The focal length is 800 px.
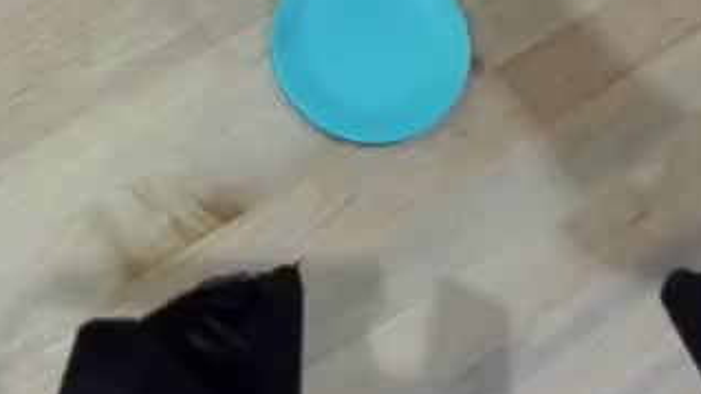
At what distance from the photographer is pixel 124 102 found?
0.44 meters

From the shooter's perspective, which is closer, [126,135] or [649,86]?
[126,135]

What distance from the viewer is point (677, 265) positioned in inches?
18.89

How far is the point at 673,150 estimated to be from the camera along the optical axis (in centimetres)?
49.2

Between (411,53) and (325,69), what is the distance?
51 mm

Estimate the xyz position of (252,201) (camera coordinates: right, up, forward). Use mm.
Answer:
(-55, -3, 442)

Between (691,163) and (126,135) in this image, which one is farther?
(691,163)

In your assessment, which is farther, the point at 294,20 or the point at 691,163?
the point at 691,163

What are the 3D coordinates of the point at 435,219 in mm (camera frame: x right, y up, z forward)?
(48, -13, 459)

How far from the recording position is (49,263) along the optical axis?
0.42 meters

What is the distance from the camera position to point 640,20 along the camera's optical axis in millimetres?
503

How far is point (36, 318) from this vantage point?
0.41 metres

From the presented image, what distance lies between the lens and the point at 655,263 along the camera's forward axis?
478 mm

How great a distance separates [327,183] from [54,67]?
164mm

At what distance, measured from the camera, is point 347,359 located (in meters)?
0.44

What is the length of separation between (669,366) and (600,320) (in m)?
0.05

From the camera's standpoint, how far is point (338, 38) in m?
0.46

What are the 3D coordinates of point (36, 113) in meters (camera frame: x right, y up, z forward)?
(-0.171, 0.045, 0.429)

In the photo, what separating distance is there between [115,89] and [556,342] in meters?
0.28

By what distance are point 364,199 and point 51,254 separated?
173 mm

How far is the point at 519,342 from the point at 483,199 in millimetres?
83
